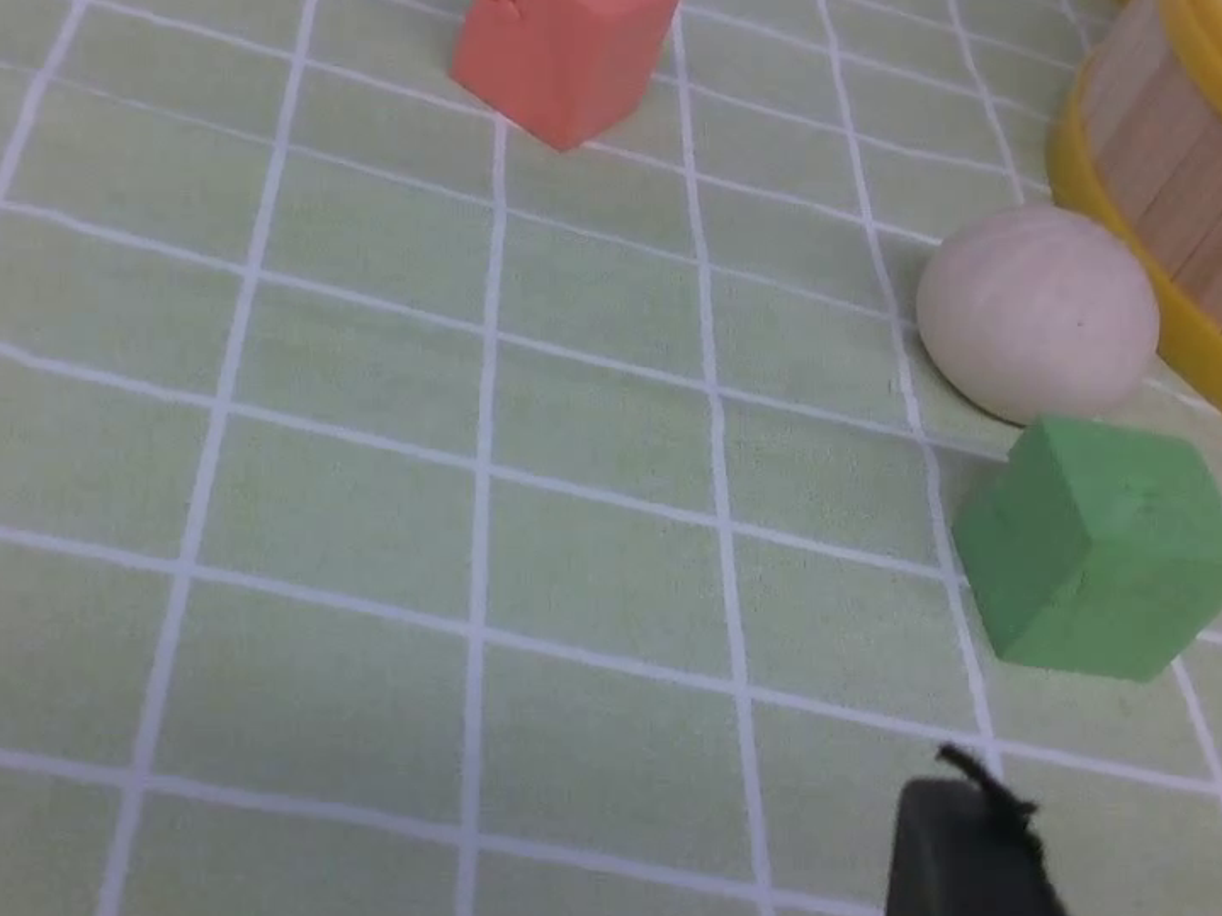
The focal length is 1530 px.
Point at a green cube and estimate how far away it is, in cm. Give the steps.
Location: (1103, 554)
Endpoints: (996, 653), (1192, 448)
Apparent size = √((1192 − 996)² + (653 − 448)²) = 284 px
Physical size ≈ 5.5 cm
Depth = focal length × physical size ÷ apparent size = 1530 × 5.5 ÷ 284 = 29.6 cm
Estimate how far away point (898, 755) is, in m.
0.271
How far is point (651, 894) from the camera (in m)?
0.236
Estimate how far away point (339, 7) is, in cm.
36.6
